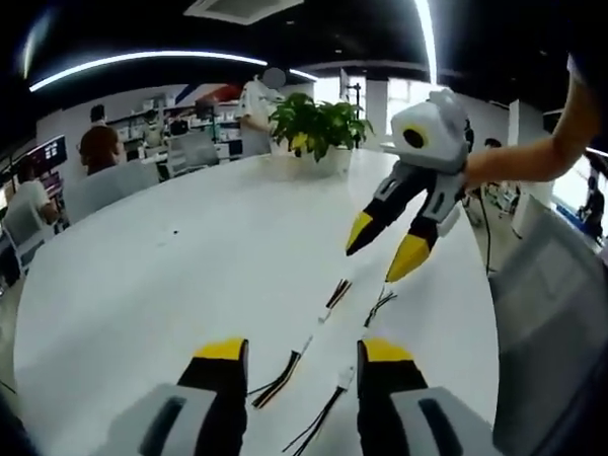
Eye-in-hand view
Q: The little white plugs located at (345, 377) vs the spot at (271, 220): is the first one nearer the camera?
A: Yes.
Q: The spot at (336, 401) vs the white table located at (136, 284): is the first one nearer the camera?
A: Yes.
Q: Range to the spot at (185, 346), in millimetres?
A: 178 millimetres.
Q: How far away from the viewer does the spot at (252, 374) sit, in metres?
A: 0.160 metres.
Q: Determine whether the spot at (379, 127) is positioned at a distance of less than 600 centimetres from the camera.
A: Yes.
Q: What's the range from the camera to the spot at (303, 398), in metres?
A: 0.140 metres.
